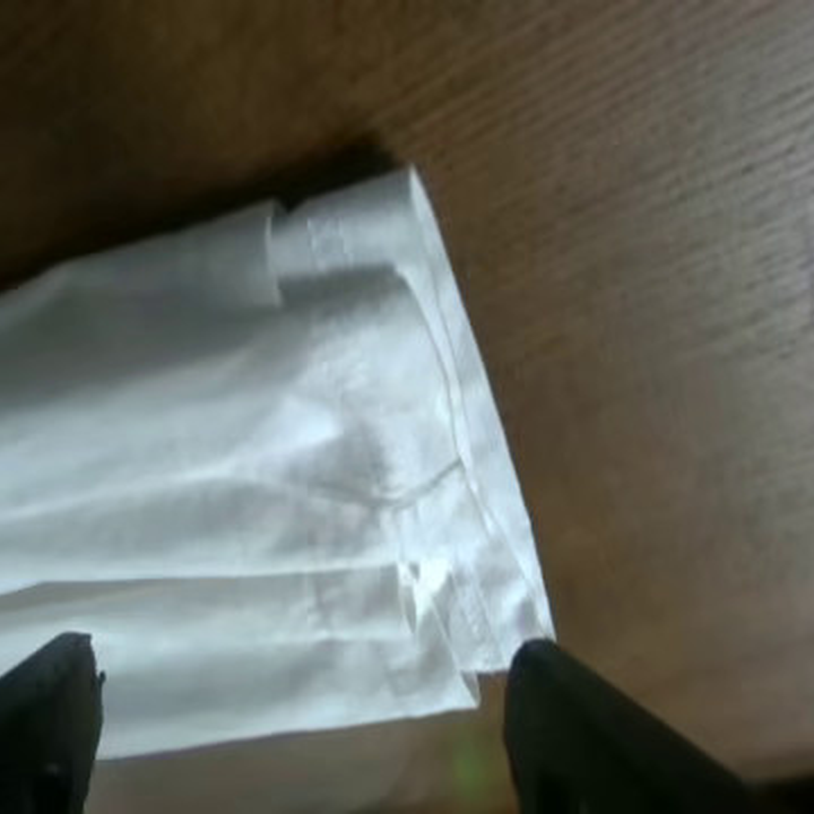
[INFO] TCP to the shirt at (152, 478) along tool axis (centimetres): 6.4
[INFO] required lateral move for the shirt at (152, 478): left
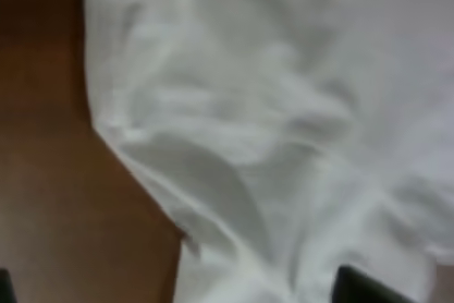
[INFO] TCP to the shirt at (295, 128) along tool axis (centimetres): 11.0
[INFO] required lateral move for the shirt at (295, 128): right
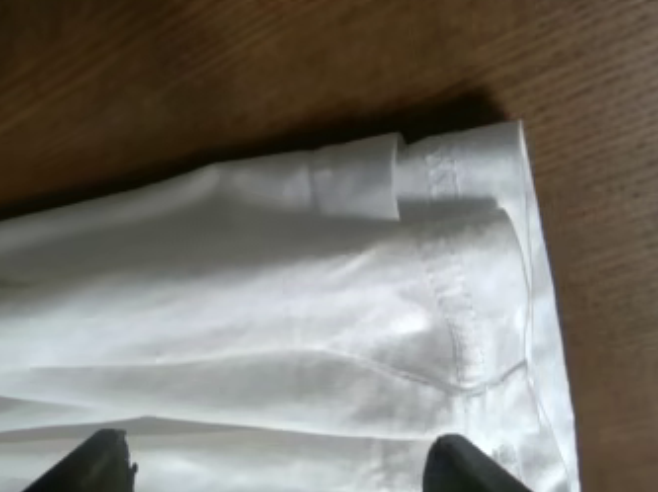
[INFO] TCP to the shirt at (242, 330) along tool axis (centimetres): 6.8
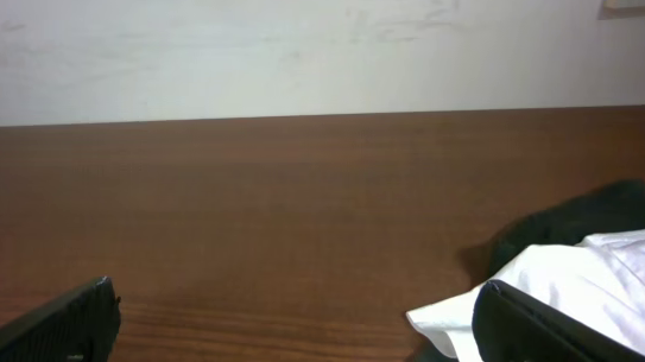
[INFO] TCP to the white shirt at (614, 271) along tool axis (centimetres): 13.4
